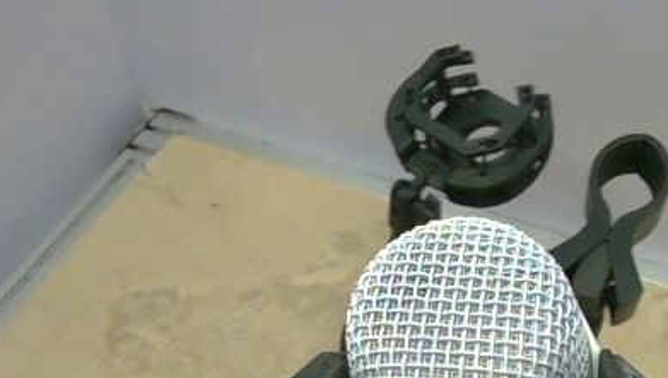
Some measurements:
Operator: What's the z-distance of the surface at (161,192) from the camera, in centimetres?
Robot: 73.6 centimetres
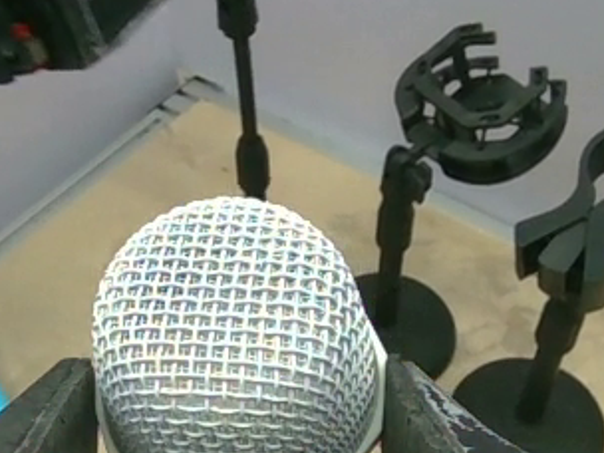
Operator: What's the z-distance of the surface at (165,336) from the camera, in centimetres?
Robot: 11.8 centimetres
